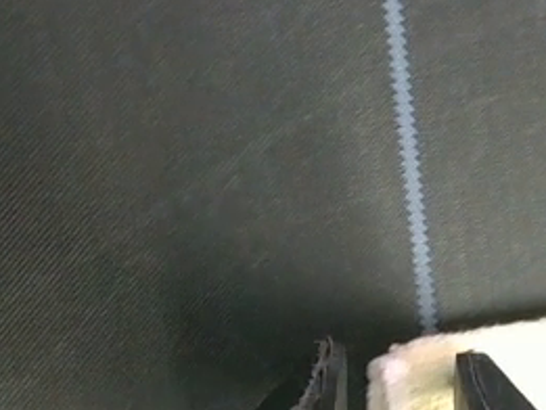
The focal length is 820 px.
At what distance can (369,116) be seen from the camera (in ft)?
0.493

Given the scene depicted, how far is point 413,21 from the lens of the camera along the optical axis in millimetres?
150

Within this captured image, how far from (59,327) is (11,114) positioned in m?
0.035

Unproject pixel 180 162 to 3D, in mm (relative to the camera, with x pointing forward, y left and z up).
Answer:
(144, 15, 7)

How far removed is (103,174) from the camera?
0.142 meters

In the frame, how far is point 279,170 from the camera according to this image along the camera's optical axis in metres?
0.148

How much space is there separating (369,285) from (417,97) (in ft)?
0.118

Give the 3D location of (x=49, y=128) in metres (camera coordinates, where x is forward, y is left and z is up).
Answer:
(0.140, 0.035, 0.012)

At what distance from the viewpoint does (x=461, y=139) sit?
154mm

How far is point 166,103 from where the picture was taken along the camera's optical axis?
0.469 feet

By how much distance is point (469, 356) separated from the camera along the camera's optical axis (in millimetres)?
129

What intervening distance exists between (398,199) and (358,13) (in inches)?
1.35

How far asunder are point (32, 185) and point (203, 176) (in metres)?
0.027

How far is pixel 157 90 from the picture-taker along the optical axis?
143mm

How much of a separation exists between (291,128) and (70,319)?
4.9cm

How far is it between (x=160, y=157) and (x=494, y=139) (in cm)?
6.2

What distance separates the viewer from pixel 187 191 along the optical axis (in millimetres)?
145

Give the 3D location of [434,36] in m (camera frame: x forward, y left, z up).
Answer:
(0.151, -0.030, 0.031)
